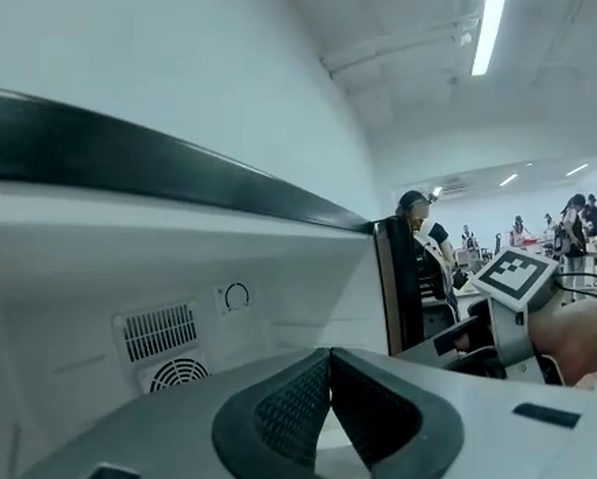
- Range to pixel x=391, y=100 in centimeters? Leave out the unit.
= 231.7
- Given pixel x=382, y=64 and pixel x=220, y=202, return the one closer to the camera.
= pixel x=220, y=202
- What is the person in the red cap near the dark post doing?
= The cap on the person near the dark post is dark, not red.
- Which one is farther, camera-wise: pixel x=173, y=374 or pixel x=273, y=204?
= pixel x=173, y=374
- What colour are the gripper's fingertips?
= The gripper's fingertips are black.
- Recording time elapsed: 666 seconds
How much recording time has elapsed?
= The elapsed recording time is 666 seconds.
- Which is further off, pixel x=273, y=119 or the vent at x=158, y=333?
= pixel x=273, y=119
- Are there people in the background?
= Yes, there are several.
